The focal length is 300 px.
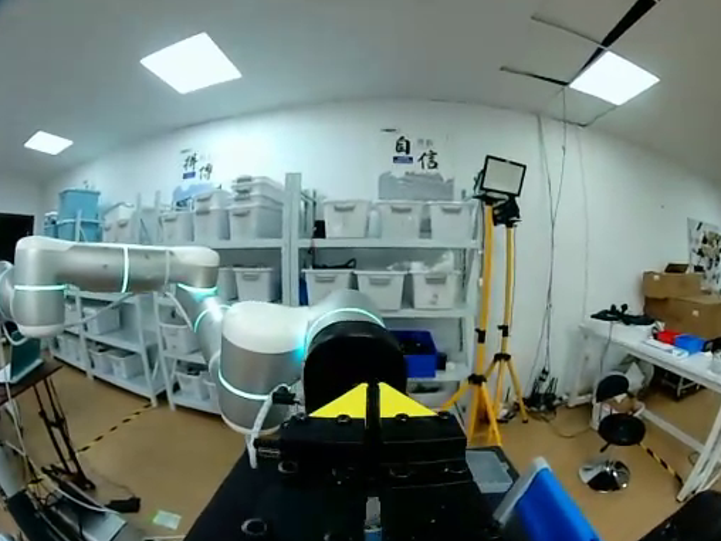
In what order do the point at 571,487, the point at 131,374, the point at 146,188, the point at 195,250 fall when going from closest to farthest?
the point at 195,250
the point at 571,487
the point at 131,374
the point at 146,188

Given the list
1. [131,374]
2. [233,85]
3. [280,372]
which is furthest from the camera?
[131,374]

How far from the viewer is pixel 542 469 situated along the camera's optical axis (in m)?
0.240

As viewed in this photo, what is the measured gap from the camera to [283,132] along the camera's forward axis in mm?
2361

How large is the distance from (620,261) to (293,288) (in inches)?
117.46

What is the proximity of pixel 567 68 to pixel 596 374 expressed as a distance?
267.1 cm

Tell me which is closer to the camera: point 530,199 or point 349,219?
point 349,219

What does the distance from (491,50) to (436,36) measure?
0.393m

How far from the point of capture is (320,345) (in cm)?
17.9

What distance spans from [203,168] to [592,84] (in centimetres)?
339.2

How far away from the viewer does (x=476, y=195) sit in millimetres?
1556

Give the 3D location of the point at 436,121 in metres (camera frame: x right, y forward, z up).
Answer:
(0.623, 2.244, 1.259)

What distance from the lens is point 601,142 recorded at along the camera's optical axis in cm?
209.8

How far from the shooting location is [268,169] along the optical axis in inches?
93.48

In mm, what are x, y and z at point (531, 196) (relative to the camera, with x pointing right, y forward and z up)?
(1436, 2185, 636)

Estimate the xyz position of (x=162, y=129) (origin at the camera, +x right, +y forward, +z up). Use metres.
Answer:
(-2.145, 2.444, 1.514)

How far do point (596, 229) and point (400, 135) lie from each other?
2003mm

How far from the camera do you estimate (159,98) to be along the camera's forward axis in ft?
6.116

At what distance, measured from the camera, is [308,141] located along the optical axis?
2.341 metres

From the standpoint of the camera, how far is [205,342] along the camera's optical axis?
0.447 metres

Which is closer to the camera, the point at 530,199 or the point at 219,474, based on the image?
the point at 219,474

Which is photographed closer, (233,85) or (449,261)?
(449,261)

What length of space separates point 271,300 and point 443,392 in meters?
1.408
